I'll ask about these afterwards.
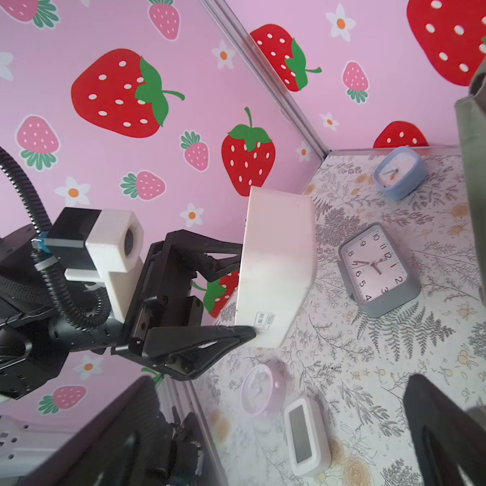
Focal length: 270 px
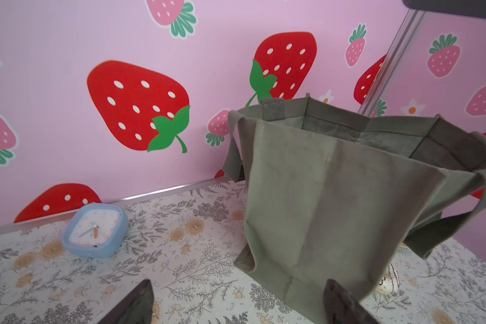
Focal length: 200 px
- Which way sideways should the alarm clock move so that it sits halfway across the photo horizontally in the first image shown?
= left
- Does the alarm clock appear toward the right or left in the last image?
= left
